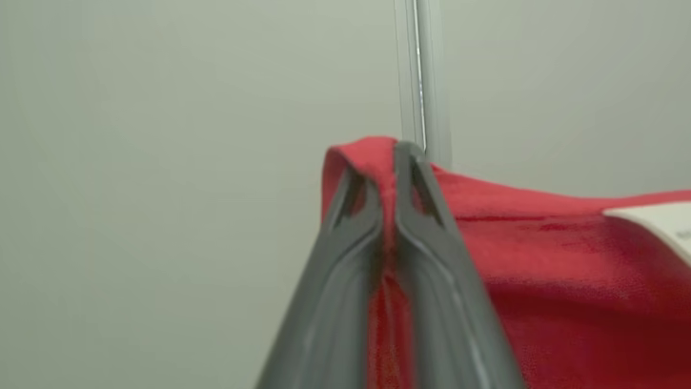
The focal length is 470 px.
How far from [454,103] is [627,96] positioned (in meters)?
0.283

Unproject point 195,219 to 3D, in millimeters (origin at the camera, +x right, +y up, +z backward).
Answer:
(-199, -30, -666)

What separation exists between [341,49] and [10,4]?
47.1 centimetres

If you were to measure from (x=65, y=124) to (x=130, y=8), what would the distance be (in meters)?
0.186

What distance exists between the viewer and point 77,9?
26.47 inches

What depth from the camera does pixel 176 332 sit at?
0.660 meters

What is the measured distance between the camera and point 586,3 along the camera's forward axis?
2.257ft

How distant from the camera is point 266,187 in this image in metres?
0.674

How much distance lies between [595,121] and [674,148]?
0.452ft

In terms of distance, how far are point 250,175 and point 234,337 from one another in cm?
21.2

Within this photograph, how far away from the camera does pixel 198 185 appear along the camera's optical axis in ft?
2.194

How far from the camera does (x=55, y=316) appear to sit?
0.653 meters

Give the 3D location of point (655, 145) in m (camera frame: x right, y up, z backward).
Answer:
(0.489, 0.074, -0.684)

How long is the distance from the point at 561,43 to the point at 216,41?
53.3 cm

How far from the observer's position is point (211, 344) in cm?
66.1

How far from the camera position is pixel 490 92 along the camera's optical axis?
69.0 cm

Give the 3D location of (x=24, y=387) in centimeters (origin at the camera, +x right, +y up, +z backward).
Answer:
(-39.6, -23.7, -65.2)

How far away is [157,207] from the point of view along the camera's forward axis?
0.664m
